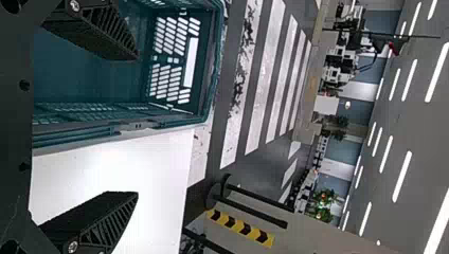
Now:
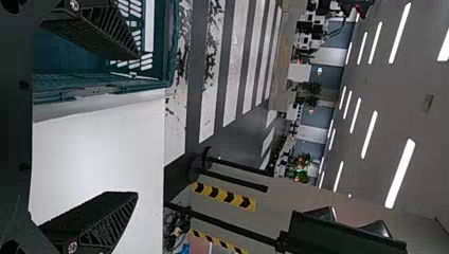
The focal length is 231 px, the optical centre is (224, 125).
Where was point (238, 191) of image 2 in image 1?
[256, 223]
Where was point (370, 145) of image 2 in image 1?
[402, 188]
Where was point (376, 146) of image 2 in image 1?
[410, 190]
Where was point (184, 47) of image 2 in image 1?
hidden
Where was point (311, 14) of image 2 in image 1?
[341, 48]
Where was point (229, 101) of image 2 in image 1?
[253, 129]
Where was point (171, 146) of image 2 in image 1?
[192, 171]
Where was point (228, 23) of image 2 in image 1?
[258, 55]
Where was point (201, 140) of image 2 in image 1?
[222, 166]
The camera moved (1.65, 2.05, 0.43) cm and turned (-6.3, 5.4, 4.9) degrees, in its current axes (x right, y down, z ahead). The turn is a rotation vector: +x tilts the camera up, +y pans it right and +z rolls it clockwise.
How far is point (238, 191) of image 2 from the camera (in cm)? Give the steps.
Same point in image 1: (256, 223)
Lens distortion: small
Corrected for the turn = (256, 223) rotated by (6.3, -5.4, -4.9) degrees = (240, 191)
Disparity in x = 240 - 238 = 2 px, too small to triangulate
Estimated depth: about 275.1 cm
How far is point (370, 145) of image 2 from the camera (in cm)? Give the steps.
Same point in image 1: (402, 188)
Lens distortion: small
Corrected for the turn = (402, 188) rotated by (6.3, -5.4, -4.9) degrees = (370, 145)
Disparity in x = 370 - 370 = 0 px, too small to triangulate
Estimated depth: about 553.4 cm
